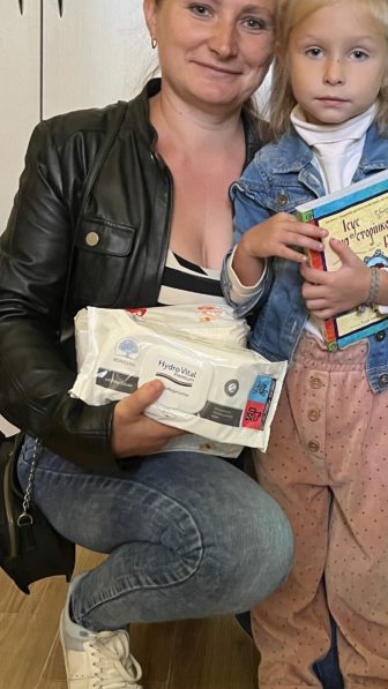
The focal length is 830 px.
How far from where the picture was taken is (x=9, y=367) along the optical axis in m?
1.14

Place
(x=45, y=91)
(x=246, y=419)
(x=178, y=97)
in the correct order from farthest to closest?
(x=45, y=91) > (x=178, y=97) > (x=246, y=419)

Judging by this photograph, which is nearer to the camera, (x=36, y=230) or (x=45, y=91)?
(x=36, y=230)

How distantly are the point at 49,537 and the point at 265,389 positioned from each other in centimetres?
41

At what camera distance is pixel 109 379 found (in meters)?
1.02

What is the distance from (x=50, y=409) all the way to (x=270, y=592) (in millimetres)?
389

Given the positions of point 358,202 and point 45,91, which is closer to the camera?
point 358,202

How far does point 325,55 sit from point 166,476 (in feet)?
1.97

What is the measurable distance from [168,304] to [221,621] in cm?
67

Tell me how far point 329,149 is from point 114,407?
0.46 m

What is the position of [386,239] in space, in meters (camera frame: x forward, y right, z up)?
(1.07, 0.25, 0.14)

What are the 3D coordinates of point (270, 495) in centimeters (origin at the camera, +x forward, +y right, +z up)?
(120, 11, -22)

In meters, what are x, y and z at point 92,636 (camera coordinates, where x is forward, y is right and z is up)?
(1.23, -0.15, -0.43)

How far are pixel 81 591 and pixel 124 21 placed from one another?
4.40 feet

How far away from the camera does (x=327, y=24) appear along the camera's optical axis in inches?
41.9

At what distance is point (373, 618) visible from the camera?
1.17m

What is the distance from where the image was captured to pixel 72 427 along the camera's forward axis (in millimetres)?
1062

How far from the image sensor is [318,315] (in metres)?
1.10

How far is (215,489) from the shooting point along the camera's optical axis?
1.11 m

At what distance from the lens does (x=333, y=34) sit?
106cm

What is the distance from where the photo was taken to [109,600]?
3.85 feet

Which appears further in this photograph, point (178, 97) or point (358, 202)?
point (178, 97)

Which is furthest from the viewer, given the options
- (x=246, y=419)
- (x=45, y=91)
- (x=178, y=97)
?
(x=45, y=91)
